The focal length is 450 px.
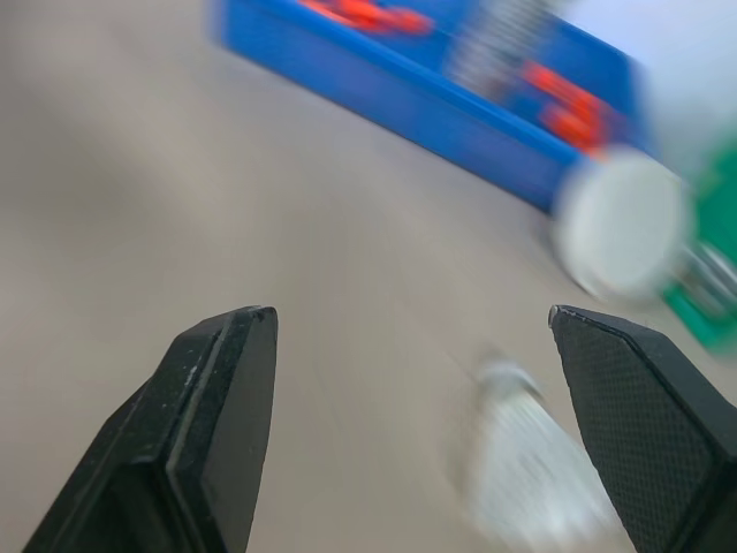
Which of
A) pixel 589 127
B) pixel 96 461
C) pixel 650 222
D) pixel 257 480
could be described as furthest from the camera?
pixel 589 127

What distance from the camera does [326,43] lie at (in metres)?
0.301

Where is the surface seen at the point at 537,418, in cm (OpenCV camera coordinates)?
(8.1, 6.9, 21.7)

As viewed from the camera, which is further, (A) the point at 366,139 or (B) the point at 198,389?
(A) the point at 366,139

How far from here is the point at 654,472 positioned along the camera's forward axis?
2.59 inches

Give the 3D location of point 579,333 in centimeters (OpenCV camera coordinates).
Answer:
(4.2, 1.1, 9.1)

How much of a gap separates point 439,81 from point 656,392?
0.275 metres

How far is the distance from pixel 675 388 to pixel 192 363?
71mm

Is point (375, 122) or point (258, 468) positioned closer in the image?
point (258, 468)

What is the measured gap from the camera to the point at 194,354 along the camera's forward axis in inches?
2.73

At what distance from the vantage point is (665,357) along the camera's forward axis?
69 millimetres

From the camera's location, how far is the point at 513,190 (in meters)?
0.336

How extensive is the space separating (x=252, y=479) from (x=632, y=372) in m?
0.064

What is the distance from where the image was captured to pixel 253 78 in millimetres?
308

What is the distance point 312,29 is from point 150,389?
0.969ft

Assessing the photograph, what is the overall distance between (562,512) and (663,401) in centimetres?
15.9

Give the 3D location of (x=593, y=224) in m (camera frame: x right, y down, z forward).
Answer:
(0.142, -0.034, 0.285)

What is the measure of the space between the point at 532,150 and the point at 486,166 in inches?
1.33

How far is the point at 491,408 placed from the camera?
0.213 metres

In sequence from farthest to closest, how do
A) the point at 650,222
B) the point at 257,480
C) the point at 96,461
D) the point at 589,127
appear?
the point at 589,127 > the point at 650,222 > the point at 257,480 > the point at 96,461

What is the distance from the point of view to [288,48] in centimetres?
31.1

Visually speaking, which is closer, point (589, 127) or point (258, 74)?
point (258, 74)

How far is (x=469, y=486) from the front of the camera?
0.187 m
